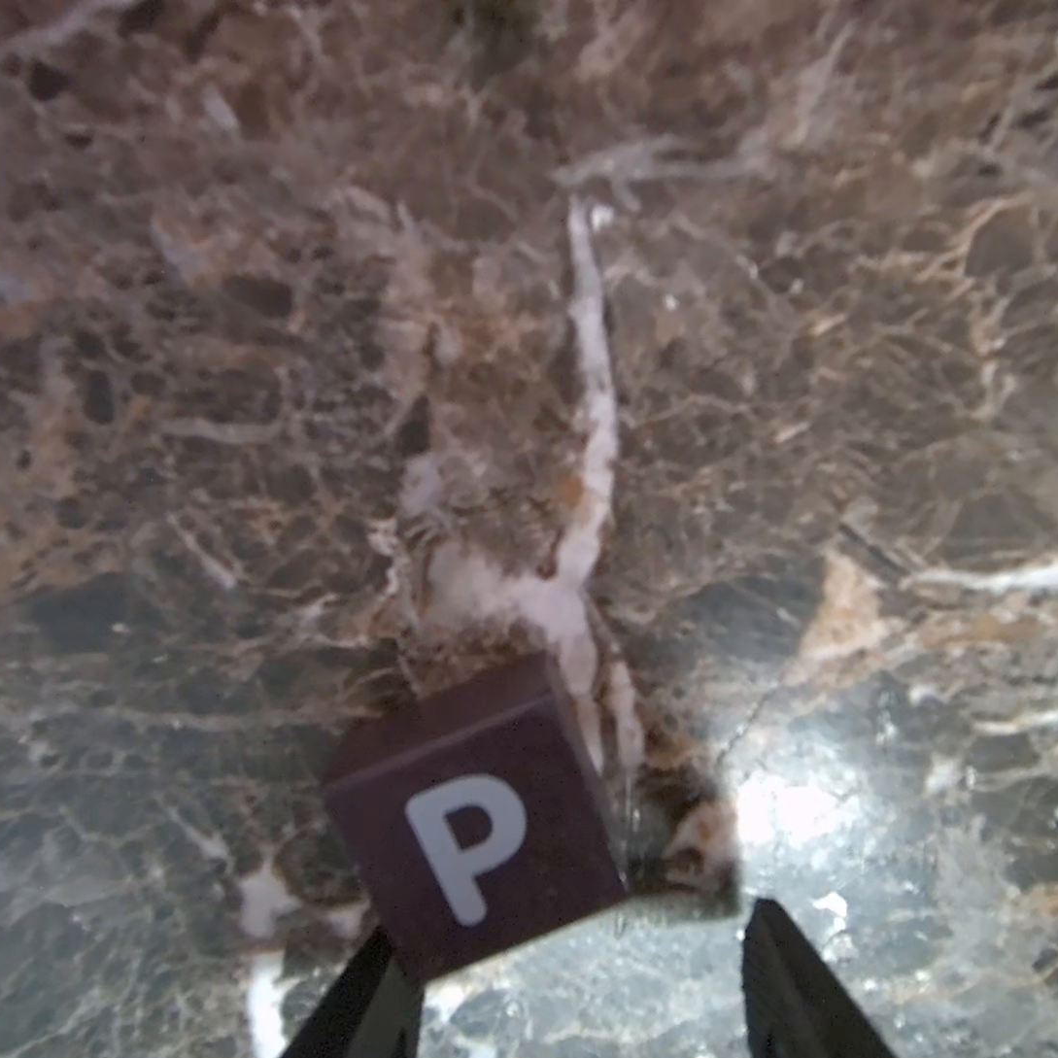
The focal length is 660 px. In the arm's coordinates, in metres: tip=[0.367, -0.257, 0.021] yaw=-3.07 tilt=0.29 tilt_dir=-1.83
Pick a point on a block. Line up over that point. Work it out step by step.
Block: pixel (463, 799)
Spot straight below the gripper: (580, 918)
Offset right in the image ~ -0.015 m
Offset up in the image ~ 0.028 m
Image right, in the arm's axes = (cos(yaw), sin(yaw)) = (cos(-3.07), sin(-3.07)) = (-0.997, -0.072)
Image up, in the arm's axes = (-sin(yaw), cos(yaw)) = (0.072, -0.997)
Move = offset right * image right + offset up * image up = -0.015 * (-0.997, -0.072) + 0.028 * (0.072, -0.997) = (0.017, -0.027) m
Goal = tip + move = (0.367, -0.257) + (0.017, -0.027) = (0.384, -0.284) m
Distance to move = sqrt(0.017**2 + (-0.027)**2) = 0.032 m
Already lined up (within 0.02 m)? 0.032 >= 0.02, so no
